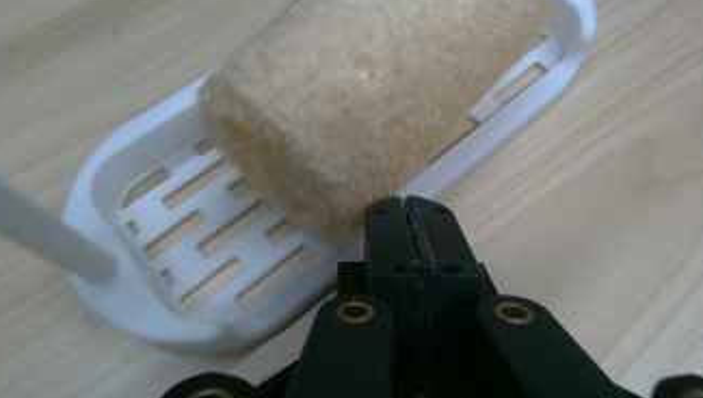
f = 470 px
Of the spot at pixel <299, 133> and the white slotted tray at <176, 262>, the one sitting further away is the white slotted tray at <176, 262>.
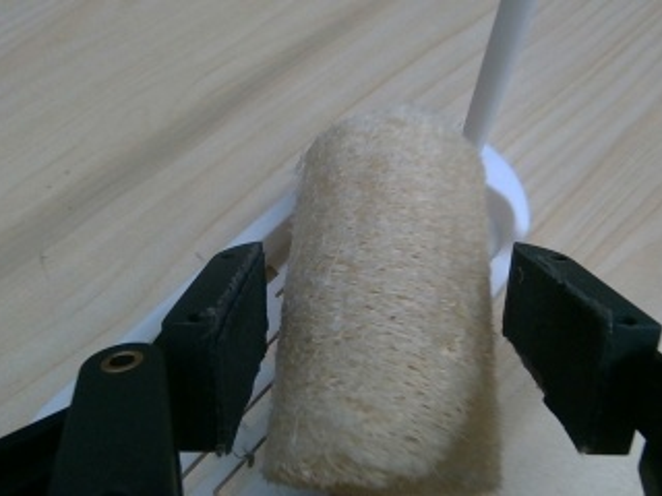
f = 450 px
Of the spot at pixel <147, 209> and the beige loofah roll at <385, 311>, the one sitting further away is the spot at pixel <147, 209>.
